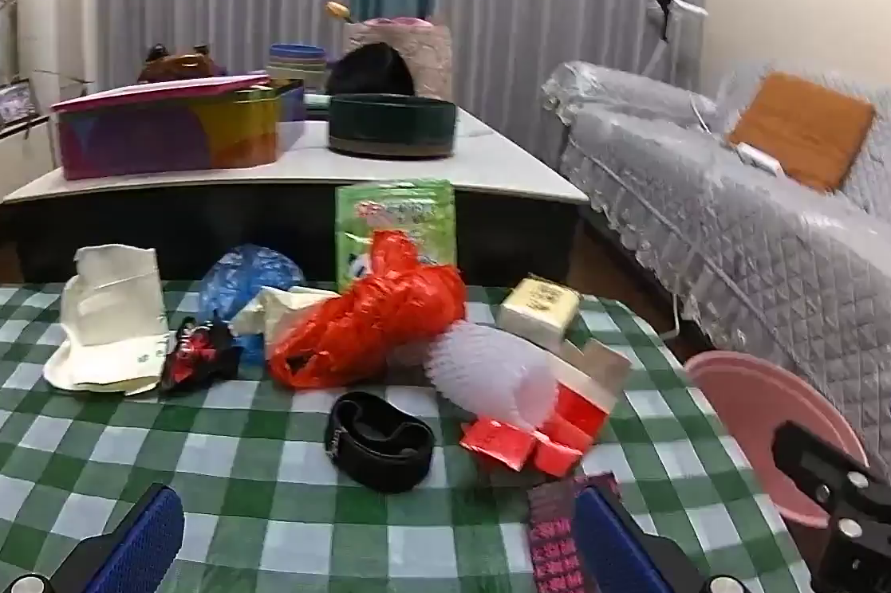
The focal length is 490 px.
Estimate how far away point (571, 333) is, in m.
0.399
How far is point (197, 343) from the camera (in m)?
0.328
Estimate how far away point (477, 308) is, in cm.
42.1
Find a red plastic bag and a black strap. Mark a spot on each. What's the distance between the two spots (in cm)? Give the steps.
Red plastic bag: at (404, 301), depth ≈ 30.1 cm
Black strap: at (381, 445), depth ≈ 25.9 cm
Offset in the image plane ≈ 8.2 cm
Depth offset = 30.1 − 25.9 = 4.2 cm
Distance = √(offset in the image plane² + depth offset²) = √(8.2² + 4.2²) = 9.2 cm
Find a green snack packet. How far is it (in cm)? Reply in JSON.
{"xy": [417, 208], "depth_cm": 39.6}
